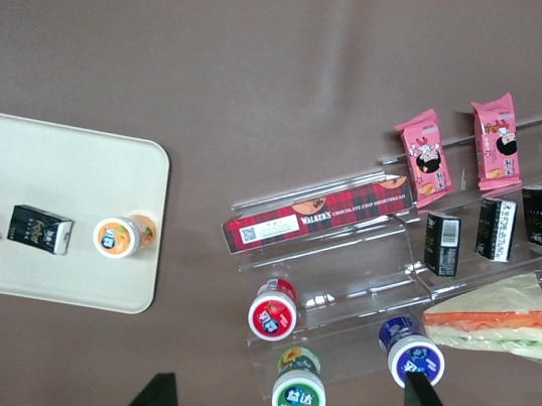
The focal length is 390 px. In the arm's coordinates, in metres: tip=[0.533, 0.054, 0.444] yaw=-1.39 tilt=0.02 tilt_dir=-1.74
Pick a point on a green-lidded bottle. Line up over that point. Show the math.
Green-lidded bottle: at (298, 392)
Where the gripper would land: (308, 239)
Offset right in the image ≈ -0.010 m
Offset up in the image ≈ -0.127 m
Image right, in the arm's axes = (cos(yaw), sin(yaw)) = (cos(-1.39), sin(-1.39)) = (0.180, -0.984)
Image up, in the arm's axes = (-sin(yaw), cos(yaw)) = (0.984, 0.180)
Move = offset right * image right + offset up * image up = -0.010 * (0.180, -0.984) + (-0.127) * (0.984, 0.180) = (-0.127, -0.013) m
New position = tip + move = (0.533, 0.054) + (-0.127, -0.013) = (0.406, 0.041) m
Length of the move = sqrt((-0.127)^2 + (-0.013)^2) = 0.128 m
Lined up to begin with (within 0.02 m)? 0.128 >= 0.02, so no
